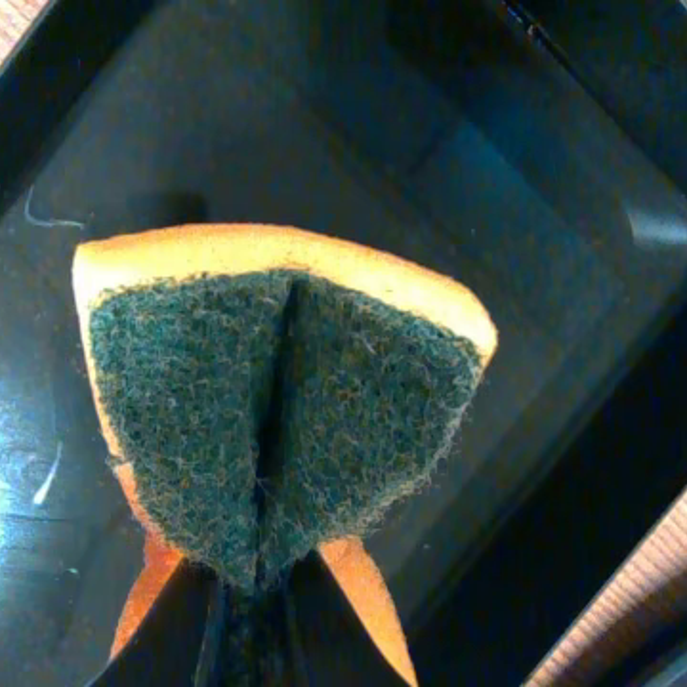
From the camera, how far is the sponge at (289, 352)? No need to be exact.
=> 8 centimeters.
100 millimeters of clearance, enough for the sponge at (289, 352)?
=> Yes.
